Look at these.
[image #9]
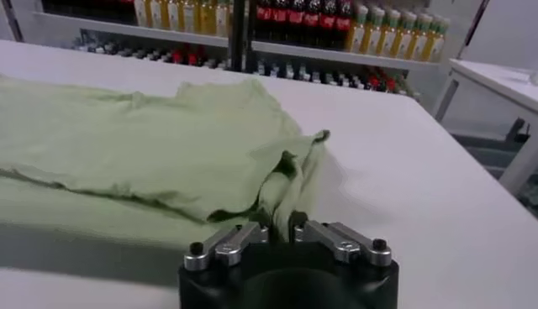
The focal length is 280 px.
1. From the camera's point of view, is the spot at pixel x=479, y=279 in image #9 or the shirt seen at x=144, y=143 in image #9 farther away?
the shirt seen at x=144, y=143 in image #9
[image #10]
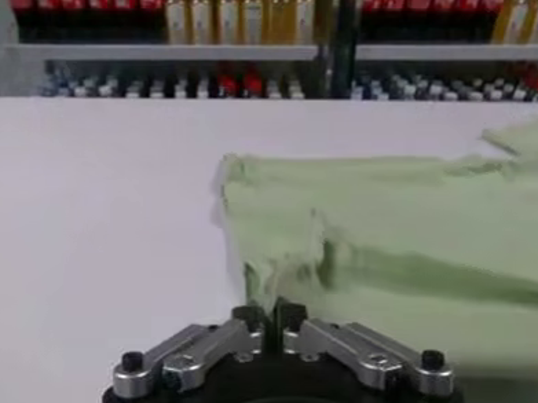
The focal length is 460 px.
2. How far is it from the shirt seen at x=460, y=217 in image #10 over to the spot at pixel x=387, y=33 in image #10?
42.2 inches
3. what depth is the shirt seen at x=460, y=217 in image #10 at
17.2 inches
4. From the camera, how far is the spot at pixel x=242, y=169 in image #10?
18.8 inches
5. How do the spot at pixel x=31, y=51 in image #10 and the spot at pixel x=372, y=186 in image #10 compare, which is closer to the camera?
the spot at pixel x=372, y=186 in image #10
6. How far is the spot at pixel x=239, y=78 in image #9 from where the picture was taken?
24.7 inches
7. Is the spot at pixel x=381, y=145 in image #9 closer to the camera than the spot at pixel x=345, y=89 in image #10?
yes
